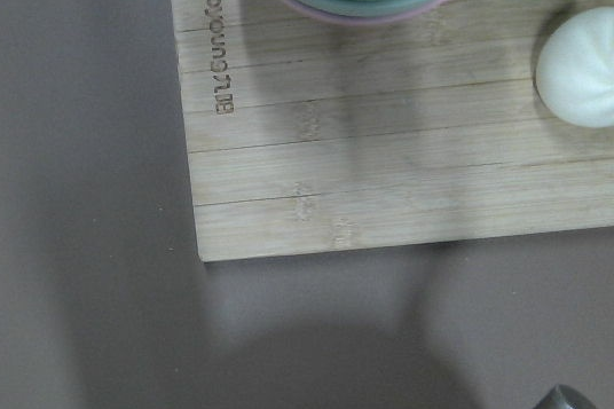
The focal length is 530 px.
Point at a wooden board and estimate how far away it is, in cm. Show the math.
Location: (401, 133)
Endpoints: (182, 102), (540, 102)
Span in pixels = 540 - 182 = 358 px
Physical span ~ 19.9 cm
Distance = focal length * physical span / span in pixels = 530 * 19.9 / 358 = 29.5 cm
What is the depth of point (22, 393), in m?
0.344
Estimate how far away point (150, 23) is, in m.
0.314
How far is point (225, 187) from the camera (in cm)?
30.6
